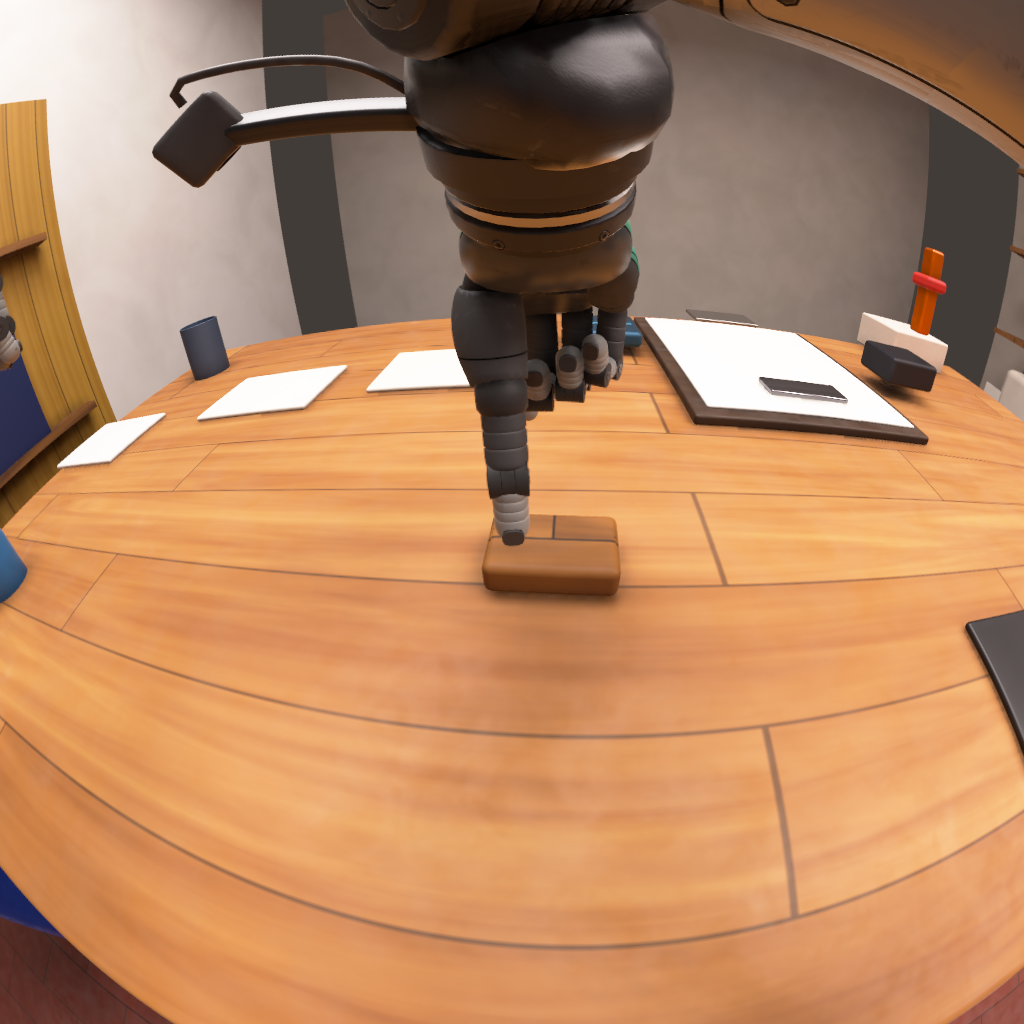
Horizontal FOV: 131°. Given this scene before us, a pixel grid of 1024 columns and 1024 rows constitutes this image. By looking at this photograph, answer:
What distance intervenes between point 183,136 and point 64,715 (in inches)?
15.12

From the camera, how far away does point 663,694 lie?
9.00 inches

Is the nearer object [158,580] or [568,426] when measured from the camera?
[158,580]

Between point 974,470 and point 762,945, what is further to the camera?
point 974,470

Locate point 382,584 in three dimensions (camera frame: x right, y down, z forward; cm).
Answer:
(-9.2, 5.2, 30.8)

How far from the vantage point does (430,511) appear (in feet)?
1.220

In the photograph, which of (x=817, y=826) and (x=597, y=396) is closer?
(x=817, y=826)

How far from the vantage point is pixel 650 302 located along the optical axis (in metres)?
3.306

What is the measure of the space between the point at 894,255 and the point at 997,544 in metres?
4.438

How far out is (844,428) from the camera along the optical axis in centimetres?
44.5

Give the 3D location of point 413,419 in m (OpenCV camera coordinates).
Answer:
(-0.116, -0.109, 0.514)

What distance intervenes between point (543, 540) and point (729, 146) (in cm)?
389.4

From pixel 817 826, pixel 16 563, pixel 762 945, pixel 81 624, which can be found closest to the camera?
pixel 762 945

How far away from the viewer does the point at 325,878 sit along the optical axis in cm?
15.1

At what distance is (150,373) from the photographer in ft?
4.212

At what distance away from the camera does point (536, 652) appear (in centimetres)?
25.8

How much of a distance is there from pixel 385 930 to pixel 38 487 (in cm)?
157.6

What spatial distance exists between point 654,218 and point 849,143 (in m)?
2.040

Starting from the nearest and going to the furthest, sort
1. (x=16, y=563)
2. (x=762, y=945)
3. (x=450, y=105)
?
1. (x=450, y=105)
2. (x=762, y=945)
3. (x=16, y=563)

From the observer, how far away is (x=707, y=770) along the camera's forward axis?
189 mm

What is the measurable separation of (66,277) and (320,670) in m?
1.667

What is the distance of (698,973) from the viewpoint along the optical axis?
4.21 inches

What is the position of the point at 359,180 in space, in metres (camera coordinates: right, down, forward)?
(-1.236, -2.686, 2.802)
